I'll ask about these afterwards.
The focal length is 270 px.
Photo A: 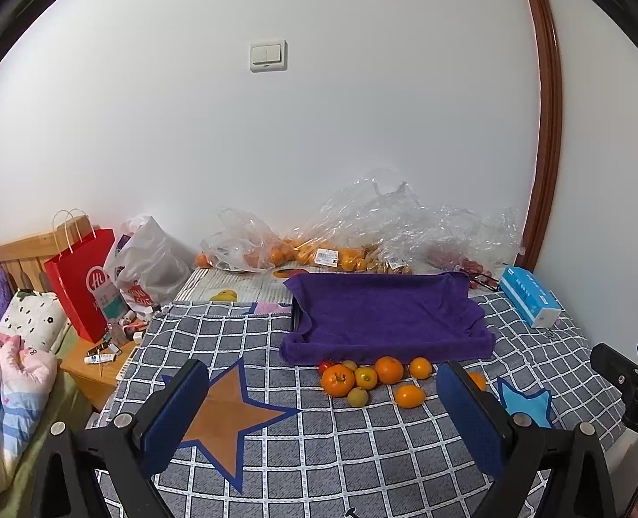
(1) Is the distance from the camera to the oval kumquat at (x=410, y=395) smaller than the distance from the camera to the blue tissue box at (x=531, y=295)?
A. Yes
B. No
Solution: A
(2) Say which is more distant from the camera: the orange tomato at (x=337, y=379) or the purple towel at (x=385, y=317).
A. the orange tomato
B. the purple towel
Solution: B
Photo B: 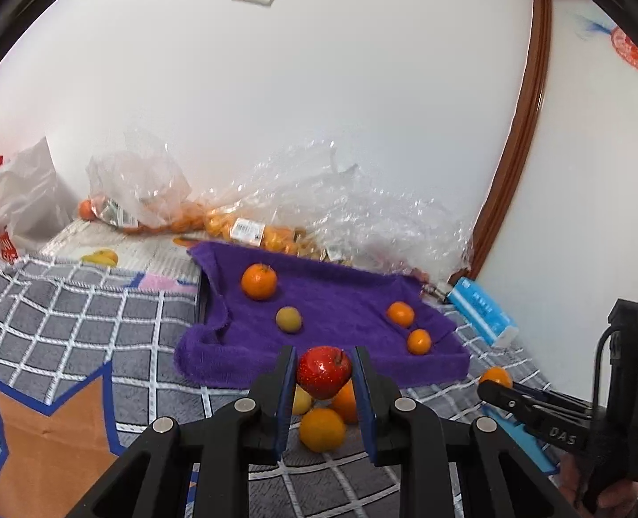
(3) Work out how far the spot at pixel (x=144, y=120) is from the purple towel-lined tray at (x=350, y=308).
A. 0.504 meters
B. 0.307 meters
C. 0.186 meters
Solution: A
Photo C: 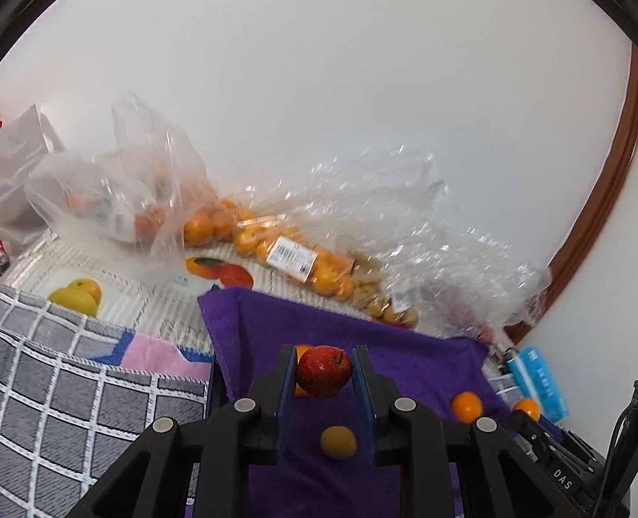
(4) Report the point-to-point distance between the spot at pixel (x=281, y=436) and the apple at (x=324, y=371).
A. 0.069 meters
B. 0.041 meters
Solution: B
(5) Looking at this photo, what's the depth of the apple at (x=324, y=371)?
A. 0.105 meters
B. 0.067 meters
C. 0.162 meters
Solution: A
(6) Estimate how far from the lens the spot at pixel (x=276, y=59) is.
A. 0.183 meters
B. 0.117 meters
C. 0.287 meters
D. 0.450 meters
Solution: C
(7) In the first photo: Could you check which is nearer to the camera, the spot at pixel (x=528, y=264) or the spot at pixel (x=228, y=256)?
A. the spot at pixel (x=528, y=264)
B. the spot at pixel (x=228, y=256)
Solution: B
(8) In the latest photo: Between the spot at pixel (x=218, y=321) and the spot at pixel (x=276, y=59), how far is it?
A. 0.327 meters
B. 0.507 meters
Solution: A
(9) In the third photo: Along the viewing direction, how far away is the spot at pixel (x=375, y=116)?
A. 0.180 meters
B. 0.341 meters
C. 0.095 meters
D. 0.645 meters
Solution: B
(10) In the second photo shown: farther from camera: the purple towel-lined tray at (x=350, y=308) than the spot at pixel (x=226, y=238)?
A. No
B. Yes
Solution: A
